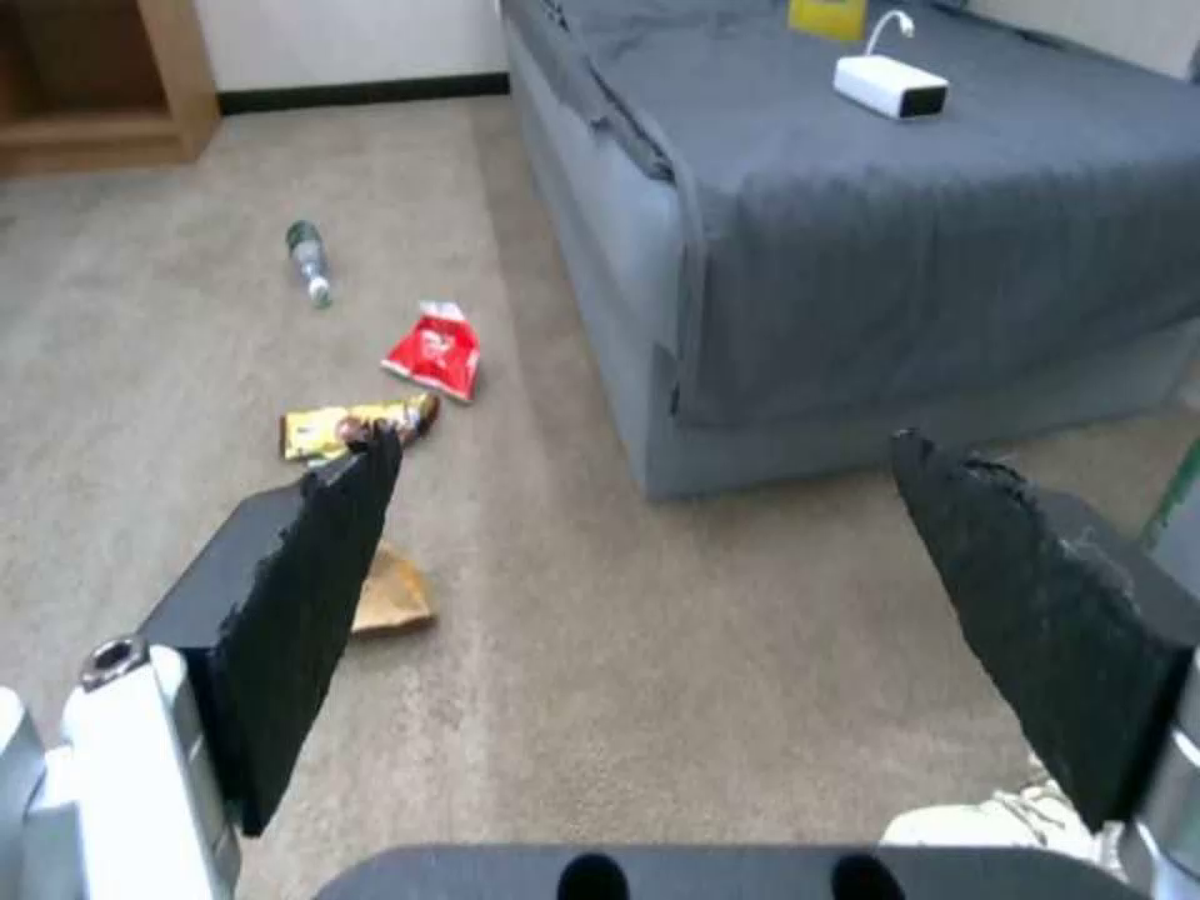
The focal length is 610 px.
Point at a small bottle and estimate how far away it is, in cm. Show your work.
Position in the image: (305, 248)
Opposite edges: (297, 221), (325, 306)
Size in pixels = sqrt((325 - 297)^2 + (306 - 221)^2) = 89 px
True size ≈ 14.7 cm
Depth = focal length * true size / size in pixels = 610 * 14.7 / 89 = 100.8 cm
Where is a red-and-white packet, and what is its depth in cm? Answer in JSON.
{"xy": [435, 354], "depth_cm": 89.4}
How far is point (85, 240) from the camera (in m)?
1.192
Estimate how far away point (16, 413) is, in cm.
84.2
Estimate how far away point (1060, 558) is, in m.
0.085
